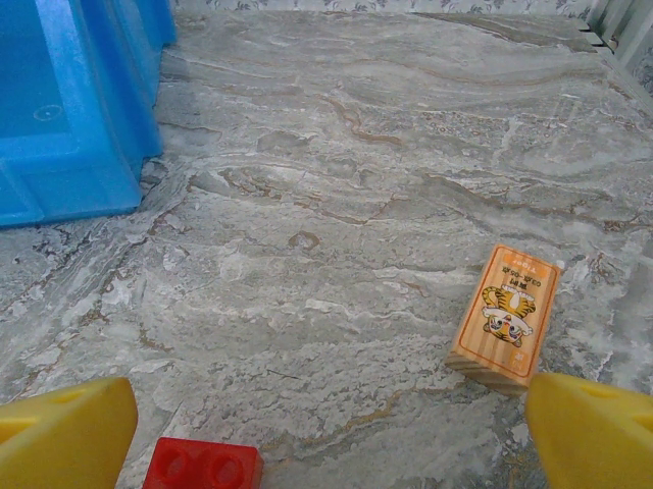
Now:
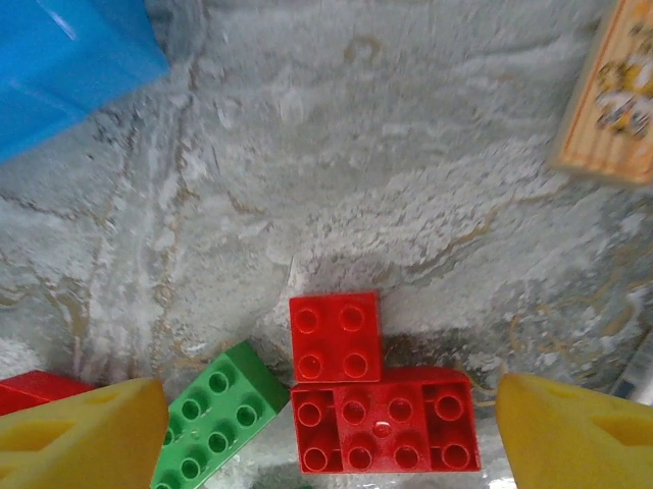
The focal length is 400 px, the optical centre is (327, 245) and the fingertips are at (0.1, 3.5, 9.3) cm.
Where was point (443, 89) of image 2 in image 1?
[363, 283]
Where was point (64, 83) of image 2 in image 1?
[43, 178]
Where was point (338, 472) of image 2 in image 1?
out of view
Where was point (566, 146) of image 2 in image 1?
[460, 340]
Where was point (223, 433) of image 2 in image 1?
out of view
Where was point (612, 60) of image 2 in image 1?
[492, 285]
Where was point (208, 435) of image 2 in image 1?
out of view
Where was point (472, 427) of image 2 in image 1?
out of view
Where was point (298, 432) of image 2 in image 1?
out of view
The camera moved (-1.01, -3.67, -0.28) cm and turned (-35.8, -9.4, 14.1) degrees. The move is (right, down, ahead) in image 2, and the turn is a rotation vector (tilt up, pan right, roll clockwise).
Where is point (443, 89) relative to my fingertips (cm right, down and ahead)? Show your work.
Match in image 1: (363, 283)
Lens distortion: small
With the camera's turn undone = (363, 283) rotated by (35.8, 9.4, -14.1) degrees = (418, -13)
Disparity in y = -13 − 89 = -102 px
Pixels from centre = -13 − 245 = -258 px
Depth = (focal length × move down − pixels from centre × move ahead) ÷ disparity = (400 × (-3.67) − (-258) × (-0.28)) ÷ (-102) = (-1468 − 72.24) ÷ (-102) = -1540.24 ÷ (-102) = 15.1 cm
Right of the camera = (x − centre x) × depth ÷ focal length = (443 − 327) × 15.1 ÷ 400 = 4.4 cm
Down from the camera = (y − centre y) × depth ÷ focal length = (89 − 245) × 15.1 ÷ 400 = -5.9 cm
Offset = (right, down, depth) − fingertips = (4.4, -5.9, 15.1) − (0.1, 3.5, 9.3) = (4.3, -9.4, 5.8) cm
If I closed now, would that point be between the fingertips? no
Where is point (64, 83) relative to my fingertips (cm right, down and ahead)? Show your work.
Match in image 1: (43, 178)
Lens distortion: small
With the camera's turn undone = (43, 178) rotated by (35.8, 9.4, -14.1) degrees = (27, -32)
Disparity in y = -32 − 83 = -115 px
Pixels from centre = -32 − 245 = -277 px
Depth = (focal length × move down − pixels from centre × move ahead) ÷ disparity = (400 × (-3.67) − (-277) × (-0.28)) ÷ (-115) = (-1468 − 77.56) ÷ (-115) = -1545.56 ÷ (-115) = 13.4 cm
Right of the camera ≈ -8.9 cm
Down from the camera ≈ -5.6 cm
Offset = (right, down, depth) − fingertips = (-8.9, -5.6, 13.4) − (0.1, 3.5, 9.3) = (-9.0, -9.1, 4.1) cm
If I closed now, would that point be between the fingertips? no
